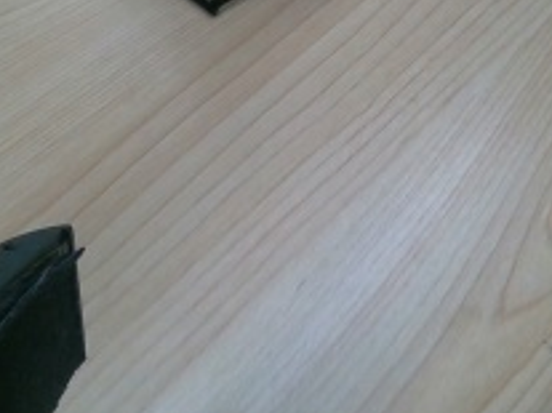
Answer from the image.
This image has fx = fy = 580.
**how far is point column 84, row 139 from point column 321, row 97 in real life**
That's roughly 8.6 cm.

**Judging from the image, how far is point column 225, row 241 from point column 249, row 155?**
Somewhere around 3.3 cm.

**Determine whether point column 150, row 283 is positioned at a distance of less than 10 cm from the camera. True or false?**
false

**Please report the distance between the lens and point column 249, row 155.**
Somewhere near 19.7 cm.

